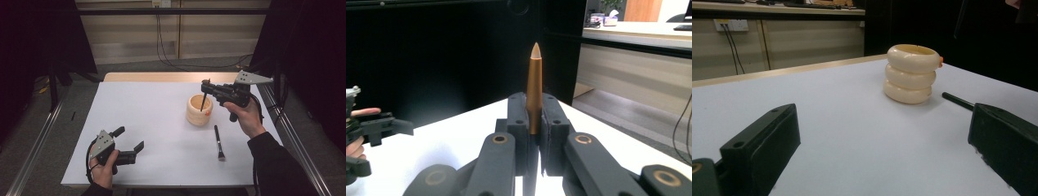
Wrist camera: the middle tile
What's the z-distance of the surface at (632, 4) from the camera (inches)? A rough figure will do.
144 inches
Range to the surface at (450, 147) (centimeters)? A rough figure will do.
45 centimeters
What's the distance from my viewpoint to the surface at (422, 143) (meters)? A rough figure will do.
0.47 meters
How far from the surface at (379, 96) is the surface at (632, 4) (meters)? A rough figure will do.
4.33 meters
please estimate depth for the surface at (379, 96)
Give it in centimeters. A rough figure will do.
107 centimeters
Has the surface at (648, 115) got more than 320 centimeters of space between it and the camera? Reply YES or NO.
NO
